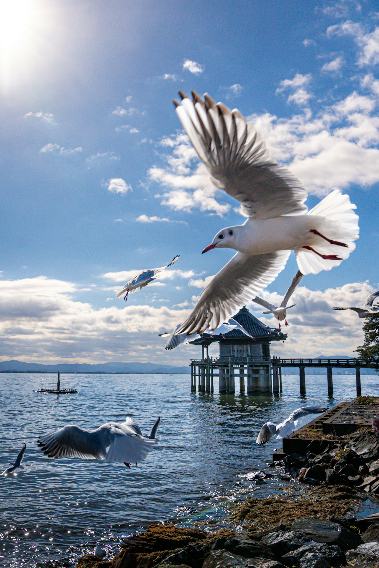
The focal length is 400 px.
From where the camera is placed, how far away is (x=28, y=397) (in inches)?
1843

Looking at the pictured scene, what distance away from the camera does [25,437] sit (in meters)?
17.7

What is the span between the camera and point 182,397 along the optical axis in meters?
45.0

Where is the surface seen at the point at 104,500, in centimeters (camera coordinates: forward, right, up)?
(927, -194, -497)

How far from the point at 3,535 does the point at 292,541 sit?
5.55 meters

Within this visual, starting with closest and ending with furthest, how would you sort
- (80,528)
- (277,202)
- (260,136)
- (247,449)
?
(260,136), (277,202), (80,528), (247,449)

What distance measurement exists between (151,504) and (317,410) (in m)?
4.40

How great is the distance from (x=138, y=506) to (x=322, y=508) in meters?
3.97

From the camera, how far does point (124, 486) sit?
10383 millimetres

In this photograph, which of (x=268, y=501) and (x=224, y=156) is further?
(x=268, y=501)

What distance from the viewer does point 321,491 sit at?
27.4 ft

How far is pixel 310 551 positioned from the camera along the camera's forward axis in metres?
4.65

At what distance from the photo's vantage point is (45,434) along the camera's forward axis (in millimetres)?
5980

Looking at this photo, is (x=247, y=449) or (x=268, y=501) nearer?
(x=268, y=501)

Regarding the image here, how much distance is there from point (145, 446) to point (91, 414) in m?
23.2

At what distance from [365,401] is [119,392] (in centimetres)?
4118

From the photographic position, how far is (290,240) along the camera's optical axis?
2.53 metres

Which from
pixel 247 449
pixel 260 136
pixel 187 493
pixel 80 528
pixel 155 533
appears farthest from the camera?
pixel 247 449

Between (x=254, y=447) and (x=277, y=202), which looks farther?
(x=254, y=447)

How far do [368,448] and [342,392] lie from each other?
173 feet

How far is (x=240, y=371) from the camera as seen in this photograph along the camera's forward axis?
43.3m

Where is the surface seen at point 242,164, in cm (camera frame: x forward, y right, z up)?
(245, 32, 72)

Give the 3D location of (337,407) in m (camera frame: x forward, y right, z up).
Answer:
(18.39, 6.74, -5.61)
